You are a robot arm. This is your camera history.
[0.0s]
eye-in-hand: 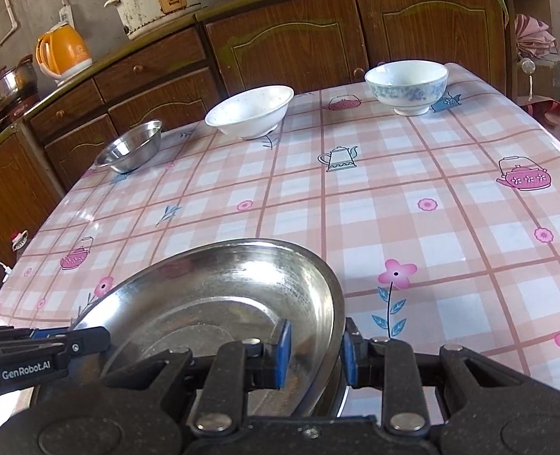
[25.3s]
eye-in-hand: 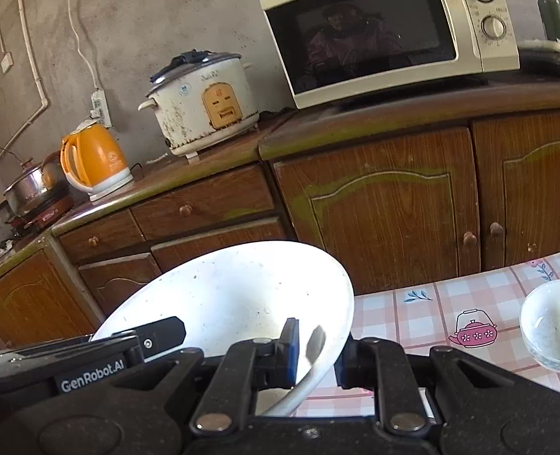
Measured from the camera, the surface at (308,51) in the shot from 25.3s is 56.2 cm away.
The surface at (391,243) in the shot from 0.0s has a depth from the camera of 27.1 cm.
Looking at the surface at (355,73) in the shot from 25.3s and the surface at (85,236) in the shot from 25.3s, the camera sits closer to the surface at (355,73) in the shot from 25.3s.
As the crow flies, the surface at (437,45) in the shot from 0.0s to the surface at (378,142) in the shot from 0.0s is 47.0 cm.
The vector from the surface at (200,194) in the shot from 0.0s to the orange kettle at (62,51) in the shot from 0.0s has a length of 98.8 cm.
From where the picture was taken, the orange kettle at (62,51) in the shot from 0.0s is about 86.0 cm away.
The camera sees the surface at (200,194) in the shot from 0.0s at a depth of 43.6 cm.
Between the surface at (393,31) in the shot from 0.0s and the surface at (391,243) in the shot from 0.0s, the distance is 63.0 cm.
